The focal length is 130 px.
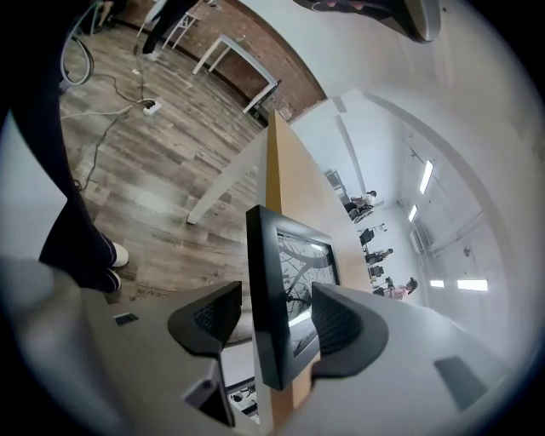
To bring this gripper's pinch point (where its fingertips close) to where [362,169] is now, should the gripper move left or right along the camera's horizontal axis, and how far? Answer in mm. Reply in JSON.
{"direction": "right", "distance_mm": 2846}

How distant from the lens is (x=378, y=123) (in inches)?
89.26

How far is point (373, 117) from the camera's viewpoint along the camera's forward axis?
2158 millimetres

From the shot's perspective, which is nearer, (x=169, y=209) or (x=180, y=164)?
(x=169, y=209)

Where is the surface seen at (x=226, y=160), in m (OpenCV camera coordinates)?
(-0.446, -0.530, 1.072)

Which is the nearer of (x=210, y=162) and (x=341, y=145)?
(x=210, y=162)

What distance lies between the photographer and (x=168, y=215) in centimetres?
57.4

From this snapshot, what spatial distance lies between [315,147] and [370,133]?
61.65 inches

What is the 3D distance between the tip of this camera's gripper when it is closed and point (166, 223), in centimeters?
72.4

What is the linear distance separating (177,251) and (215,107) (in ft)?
5.400

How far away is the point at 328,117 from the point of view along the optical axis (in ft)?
7.826

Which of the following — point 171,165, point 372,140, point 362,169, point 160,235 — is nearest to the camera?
point 160,235

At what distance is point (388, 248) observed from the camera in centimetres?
432.2

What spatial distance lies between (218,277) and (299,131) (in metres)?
3.346

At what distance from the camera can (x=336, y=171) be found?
3797 millimetres

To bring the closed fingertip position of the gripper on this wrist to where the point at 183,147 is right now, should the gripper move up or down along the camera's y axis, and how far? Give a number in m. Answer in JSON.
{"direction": "up", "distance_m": 0.573}

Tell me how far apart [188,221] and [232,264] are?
1.240ft

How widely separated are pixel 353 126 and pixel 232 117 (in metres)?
2.883

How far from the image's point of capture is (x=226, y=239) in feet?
2.701

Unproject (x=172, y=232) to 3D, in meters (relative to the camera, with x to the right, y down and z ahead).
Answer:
(-0.542, 0.075, 0.565)

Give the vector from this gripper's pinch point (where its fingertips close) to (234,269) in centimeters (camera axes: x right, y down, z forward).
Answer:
(-26.6, 28.4, 68.8)

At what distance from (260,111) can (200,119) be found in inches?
50.45

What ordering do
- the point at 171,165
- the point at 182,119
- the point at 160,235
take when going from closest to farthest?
the point at 160,235, the point at 171,165, the point at 182,119

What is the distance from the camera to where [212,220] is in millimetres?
785

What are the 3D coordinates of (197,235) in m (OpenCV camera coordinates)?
(-0.451, 0.098, 0.675)

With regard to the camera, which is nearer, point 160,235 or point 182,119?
point 160,235

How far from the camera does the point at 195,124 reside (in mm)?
892
